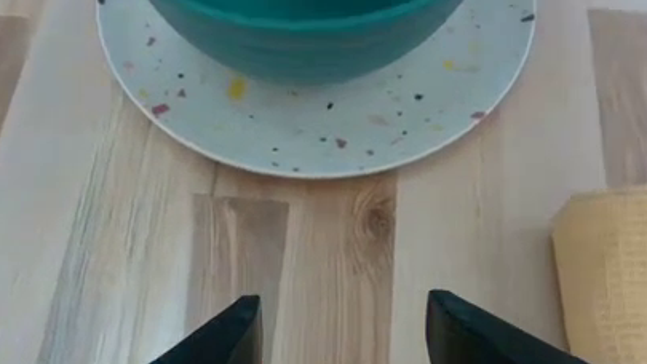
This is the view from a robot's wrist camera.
Question: I'm trying to tell which is farther from the camera, the point at (633,278) or the point at (245,142).
Answer: The point at (245,142).

Question: Range to the point at (433,107)?
Answer: 229 mm.

Question: Estimate how far from the lens the point at (265,331) is.
Answer: 189 mm.

Question: For my depth test, please say which of the point at (596,77) and the point at (646,318) is the farther object.
Answer: The point at (596,77).

Question: Say how far the point at (433,107) is from the point at (596,77).
Answer: 79 mm.

Question: I'm checking: the point at (419,40) further than 300 mm from the camera? True or false?
Answer: False.

Question: Please determine how far apart the point at (646,318) and the point at (265,331) are.
Answer: 128 mm.

